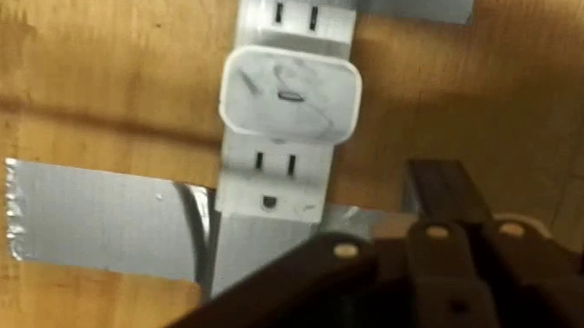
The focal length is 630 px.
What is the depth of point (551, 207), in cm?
28.6
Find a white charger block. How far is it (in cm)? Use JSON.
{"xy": [288, 96], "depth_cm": 19.5}
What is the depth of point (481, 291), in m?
0.103
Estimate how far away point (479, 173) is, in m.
0.281
